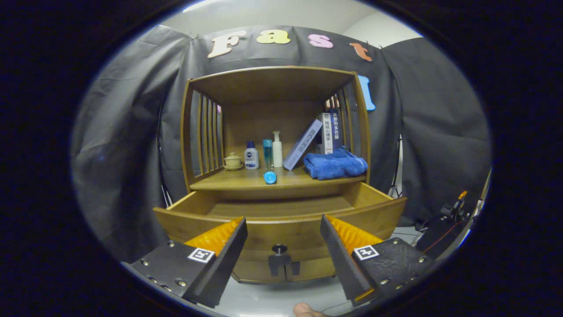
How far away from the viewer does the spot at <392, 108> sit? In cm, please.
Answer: 72.3
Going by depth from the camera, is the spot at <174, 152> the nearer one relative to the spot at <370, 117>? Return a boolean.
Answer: True
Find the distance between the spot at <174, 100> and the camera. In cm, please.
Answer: 55.8
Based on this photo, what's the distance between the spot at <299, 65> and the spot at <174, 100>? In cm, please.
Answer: 77.5
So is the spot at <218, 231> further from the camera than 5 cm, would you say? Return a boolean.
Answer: True
